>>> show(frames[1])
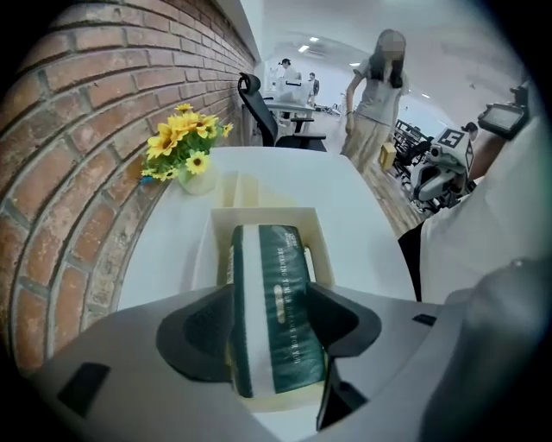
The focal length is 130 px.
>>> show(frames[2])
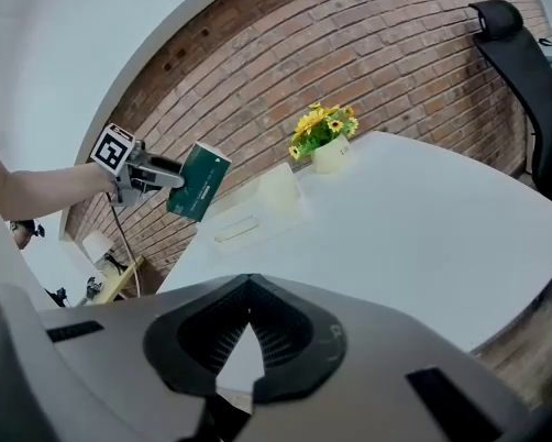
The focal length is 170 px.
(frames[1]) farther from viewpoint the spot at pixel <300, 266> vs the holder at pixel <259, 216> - the holder at pixel <259, 216>
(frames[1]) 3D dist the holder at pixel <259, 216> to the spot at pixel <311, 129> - 3596 mm
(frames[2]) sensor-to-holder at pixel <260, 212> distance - 325 mm
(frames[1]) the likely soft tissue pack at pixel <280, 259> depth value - 117 mm
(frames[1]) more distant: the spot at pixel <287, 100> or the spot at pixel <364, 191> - the spot at pixel <287, 100>
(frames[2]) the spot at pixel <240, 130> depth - 526 mm
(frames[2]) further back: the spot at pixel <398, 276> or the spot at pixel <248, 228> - the spot at pixel <248, 228>
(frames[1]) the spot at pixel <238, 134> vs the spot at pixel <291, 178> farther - the spot at pixel <238, 134>
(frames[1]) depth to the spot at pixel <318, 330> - 71 mm
